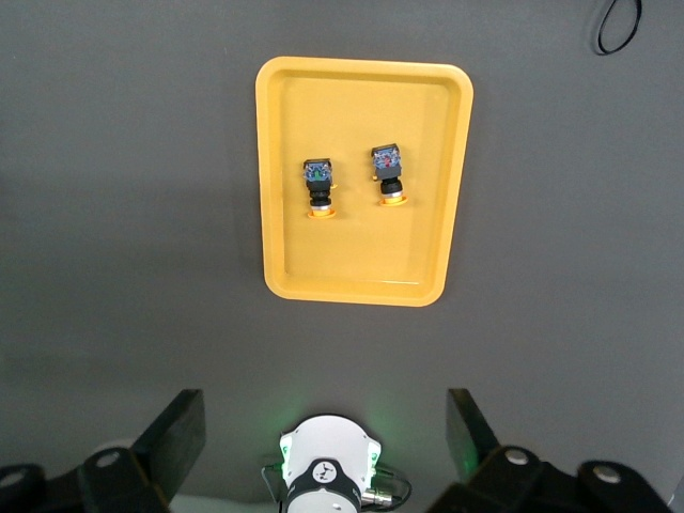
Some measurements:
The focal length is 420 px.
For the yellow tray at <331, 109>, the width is 0.265m.
